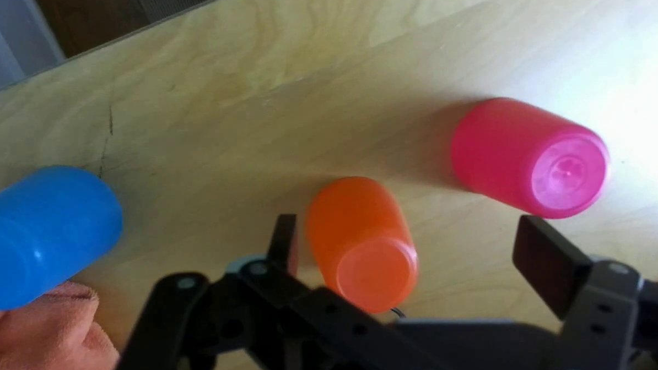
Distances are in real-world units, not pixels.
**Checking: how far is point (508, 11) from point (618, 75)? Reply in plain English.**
The 3D distance between point (508, 11) and point (618, 75) comes to 10.1 centimetres.

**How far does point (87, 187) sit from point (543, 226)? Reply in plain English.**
Point (543, 226) and point (87, 187) sit about 27.7 centimetres from each other.

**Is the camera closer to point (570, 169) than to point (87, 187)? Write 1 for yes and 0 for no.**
1

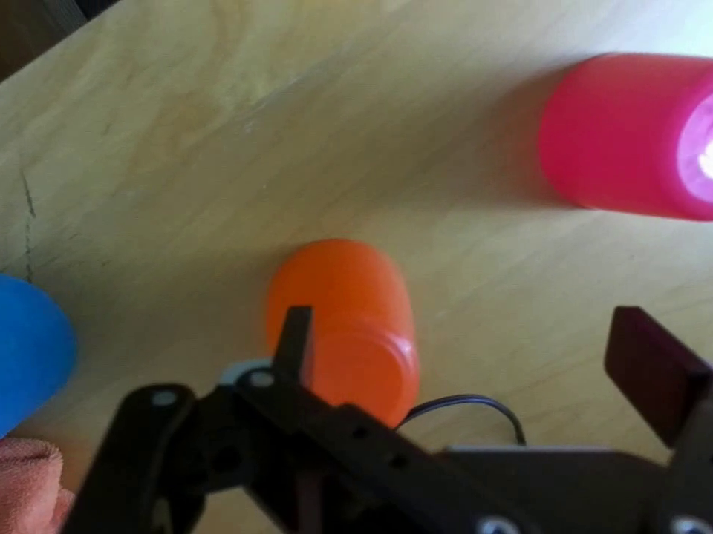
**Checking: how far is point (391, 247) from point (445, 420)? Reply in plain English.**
The 3D distance between point (391, 247) and point (445, 420) comes to 10.9 centimetres.

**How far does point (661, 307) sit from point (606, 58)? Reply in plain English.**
Point (606, 58) and point (661, 307) sit about 14.1 centimetres from each other.

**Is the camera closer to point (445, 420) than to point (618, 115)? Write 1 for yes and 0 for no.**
0

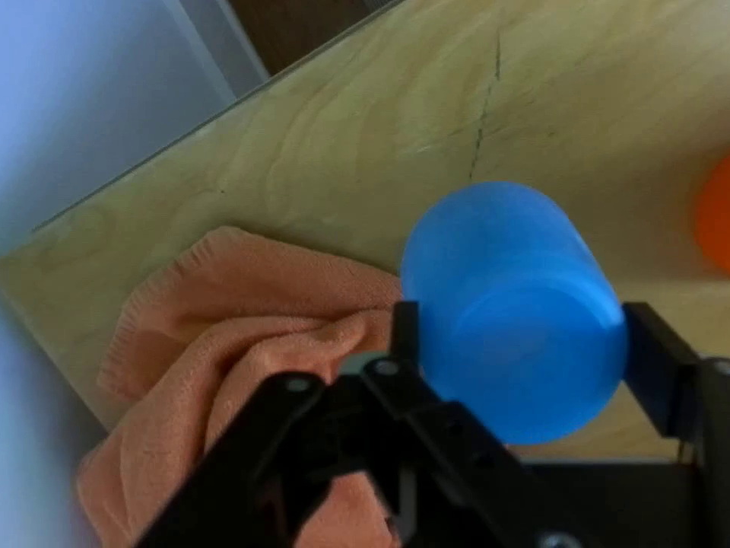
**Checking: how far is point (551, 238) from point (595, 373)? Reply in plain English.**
The 3D distance between point (551, 238) and point (595, 373) comes to 4.1 centimetres.

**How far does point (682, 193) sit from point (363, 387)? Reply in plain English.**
Point (363, 387) and point (682, 193) sit about 23.0 centimetres from each other.

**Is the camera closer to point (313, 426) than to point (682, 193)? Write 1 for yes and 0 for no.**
1

